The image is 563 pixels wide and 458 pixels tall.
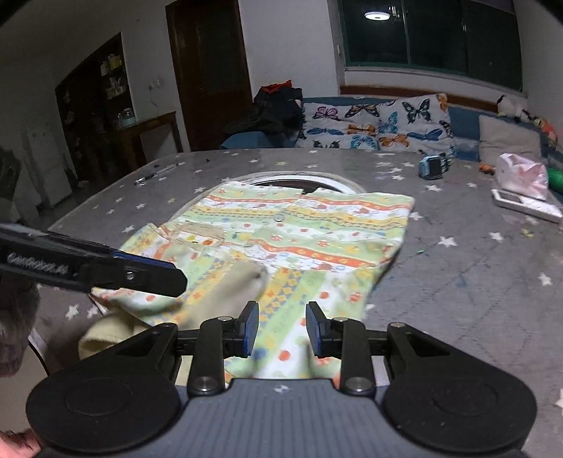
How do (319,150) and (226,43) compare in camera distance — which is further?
(226,43)

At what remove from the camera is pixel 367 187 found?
0.420 m

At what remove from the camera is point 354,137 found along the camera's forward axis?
5.696 ft

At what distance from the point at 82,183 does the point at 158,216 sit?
15.232 feet

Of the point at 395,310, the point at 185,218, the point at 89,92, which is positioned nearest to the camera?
the point at 395,310

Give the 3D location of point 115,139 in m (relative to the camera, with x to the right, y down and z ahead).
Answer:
(-1.667, -1.056, 2.112)

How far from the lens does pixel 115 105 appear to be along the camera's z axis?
272.8 cm

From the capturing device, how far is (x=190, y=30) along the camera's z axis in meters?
1.975

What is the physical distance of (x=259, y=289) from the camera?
9.08 inches

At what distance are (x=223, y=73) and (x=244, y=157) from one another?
2.132 m

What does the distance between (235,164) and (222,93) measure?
2.159 m

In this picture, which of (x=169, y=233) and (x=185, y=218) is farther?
(x=185, y=218)

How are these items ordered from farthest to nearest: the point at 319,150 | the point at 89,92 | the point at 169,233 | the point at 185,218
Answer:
the point at 89,92 > the point at 319,150 > the point at 185,218 > the point at 169,233

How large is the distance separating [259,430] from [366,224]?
30.8 centimetres

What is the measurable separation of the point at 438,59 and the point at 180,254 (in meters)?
3.014

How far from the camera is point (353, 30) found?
197.5 cm

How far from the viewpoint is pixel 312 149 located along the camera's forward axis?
0.644 m

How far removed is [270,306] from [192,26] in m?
3.068

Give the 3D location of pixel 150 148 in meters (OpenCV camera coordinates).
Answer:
(-1.644, -1.208, 2.874)

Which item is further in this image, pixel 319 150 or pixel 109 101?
pixel 109 101

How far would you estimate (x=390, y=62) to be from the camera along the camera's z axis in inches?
81.12

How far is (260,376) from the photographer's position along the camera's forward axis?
0.552 ft

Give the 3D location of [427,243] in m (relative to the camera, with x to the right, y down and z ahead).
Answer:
(0.173, 0.000, 0.276)
